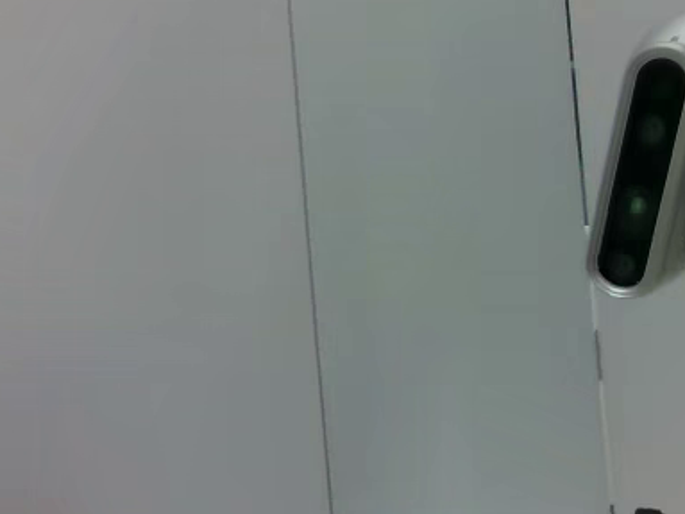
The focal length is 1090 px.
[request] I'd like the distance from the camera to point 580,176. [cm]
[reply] about 93.0 cm
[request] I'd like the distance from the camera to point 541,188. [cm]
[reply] about 88.3 cm
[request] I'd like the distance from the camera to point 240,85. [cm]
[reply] about 64.4 cm
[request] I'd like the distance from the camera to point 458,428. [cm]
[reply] about 79.2 cm
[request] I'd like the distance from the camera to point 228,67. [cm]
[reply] about 63.7 cm
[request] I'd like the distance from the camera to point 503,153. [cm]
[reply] about 84.6 cm
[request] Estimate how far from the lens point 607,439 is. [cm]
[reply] about 95.1 cm
